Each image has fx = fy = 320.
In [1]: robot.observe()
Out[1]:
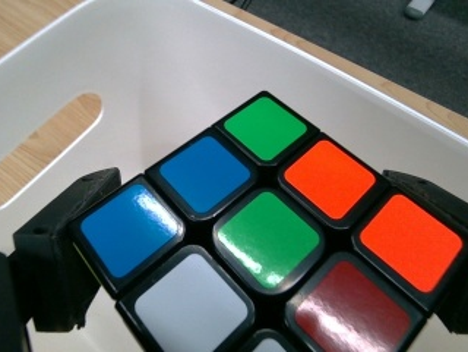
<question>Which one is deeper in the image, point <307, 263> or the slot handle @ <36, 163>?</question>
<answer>the slot handle @ <36, 163></answer>
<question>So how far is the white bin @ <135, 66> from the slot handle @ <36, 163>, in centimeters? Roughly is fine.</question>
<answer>16 cm</answer>
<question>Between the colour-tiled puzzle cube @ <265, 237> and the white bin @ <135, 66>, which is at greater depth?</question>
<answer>the white bin</answer>
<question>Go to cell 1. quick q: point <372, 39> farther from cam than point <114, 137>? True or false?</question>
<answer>true</answer>
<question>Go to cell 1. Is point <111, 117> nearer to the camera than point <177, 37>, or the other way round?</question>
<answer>point <177, 37></answer>
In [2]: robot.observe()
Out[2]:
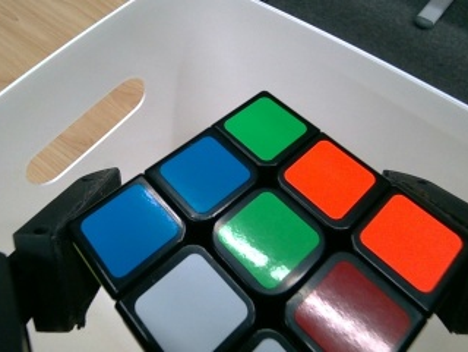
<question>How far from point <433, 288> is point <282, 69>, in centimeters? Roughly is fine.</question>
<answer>13 cm</answer>
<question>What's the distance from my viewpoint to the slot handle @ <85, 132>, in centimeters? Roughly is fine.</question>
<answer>30 cm</answer>
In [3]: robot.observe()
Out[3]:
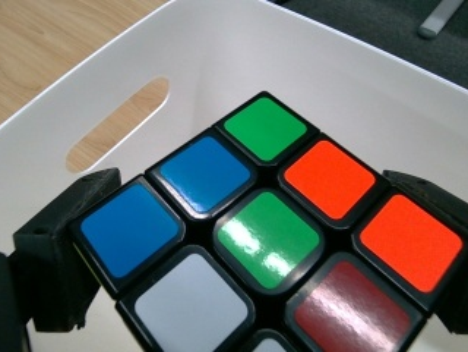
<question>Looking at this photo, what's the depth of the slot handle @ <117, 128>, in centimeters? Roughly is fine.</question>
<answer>32 cm</answer>
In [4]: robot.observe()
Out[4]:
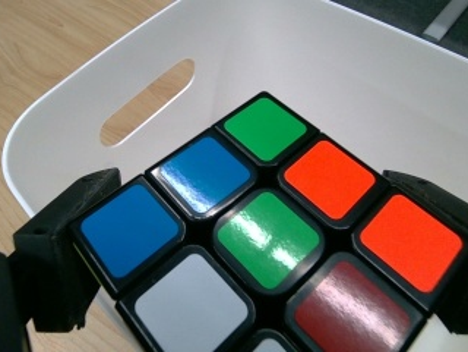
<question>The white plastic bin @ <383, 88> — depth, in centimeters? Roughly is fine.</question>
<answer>19 cm</answer>
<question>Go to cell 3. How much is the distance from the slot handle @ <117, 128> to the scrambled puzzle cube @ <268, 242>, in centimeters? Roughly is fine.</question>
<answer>29 cm</answer>
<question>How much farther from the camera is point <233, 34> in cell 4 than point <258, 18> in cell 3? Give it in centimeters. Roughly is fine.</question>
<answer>4 cm</answer>
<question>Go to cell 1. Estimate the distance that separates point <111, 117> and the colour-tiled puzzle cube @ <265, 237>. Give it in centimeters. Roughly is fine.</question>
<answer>16 cm</answer>
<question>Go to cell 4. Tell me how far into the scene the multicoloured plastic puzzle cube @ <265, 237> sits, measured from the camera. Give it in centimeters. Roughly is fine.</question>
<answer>7 cm</answer>
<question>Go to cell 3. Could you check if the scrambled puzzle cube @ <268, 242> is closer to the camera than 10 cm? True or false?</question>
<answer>true</answer>
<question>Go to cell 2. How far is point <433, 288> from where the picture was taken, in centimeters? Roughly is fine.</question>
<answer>6 cm</answer>
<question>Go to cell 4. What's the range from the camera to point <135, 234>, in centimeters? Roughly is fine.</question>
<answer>7 cm</answer>
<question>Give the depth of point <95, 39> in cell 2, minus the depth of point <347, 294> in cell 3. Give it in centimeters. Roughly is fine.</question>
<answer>8 cm</answer>
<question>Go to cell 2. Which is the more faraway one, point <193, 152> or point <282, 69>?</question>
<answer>point <282, 69></answer>
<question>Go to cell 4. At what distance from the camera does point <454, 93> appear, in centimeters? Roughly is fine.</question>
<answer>17 cm</answer>
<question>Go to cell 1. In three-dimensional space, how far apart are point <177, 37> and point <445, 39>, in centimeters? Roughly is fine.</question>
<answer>139 cm</answer>
